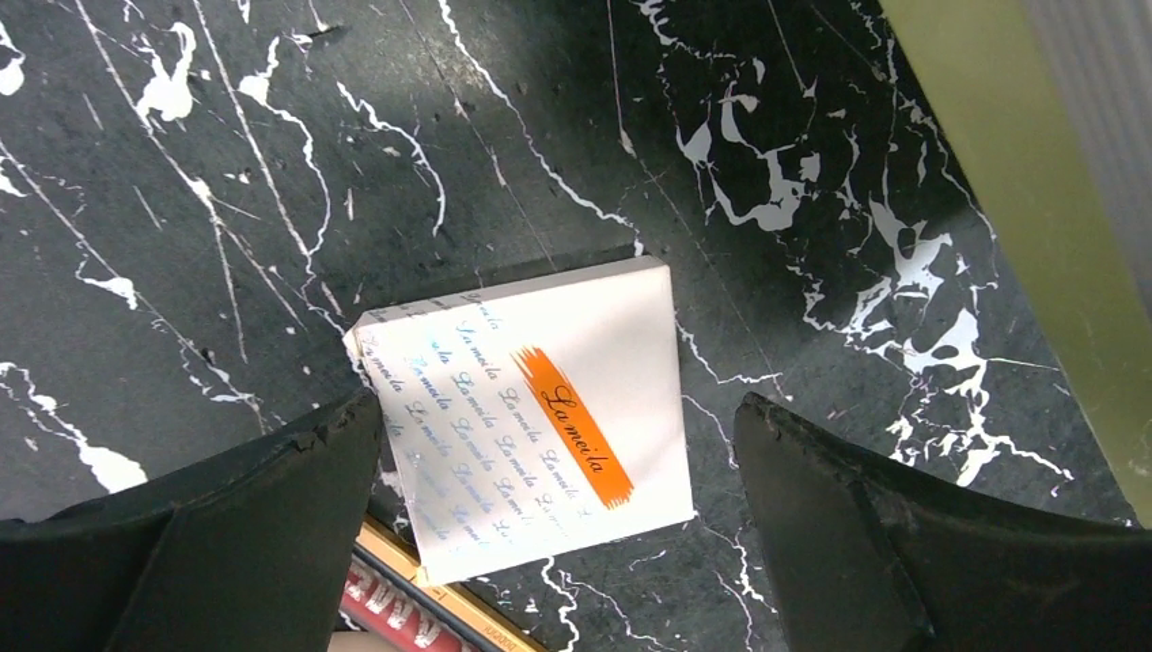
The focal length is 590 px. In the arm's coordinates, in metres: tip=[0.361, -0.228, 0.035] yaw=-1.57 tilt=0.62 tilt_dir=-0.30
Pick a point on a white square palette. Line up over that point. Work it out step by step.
White square palette: at (523, 408)
Where the gripper would land: (555, 399)
Offset right in the picture ≈ -0.008 m
Offset up in the picture ≈ -0.002 m
Picture right, in the arm's axes = (cos(yaw), sin(yaw)) = (cos(-1.57), sin(-1.57)) = (0.001, -1.000)
Picture up, in the arm's axes = (-sin(yaw), cos(yaw)) = (1.000, 0.001)
Move = offset right · picture right + offset up · picture up = -0.008 · (0.001, -1.000) + (-0.002) · (1.000, 0.001) = (-0.002, 0.008) m
New position = tip + move = (0.361, -0.228) + (-0.002, 0.008) = (0.359, -0.220) m
Distance to move = √((-0.002)² + 0.008²) = 0.008 m
Lined up already (within 0.02 m)? 0.008 < 0.02, so yes
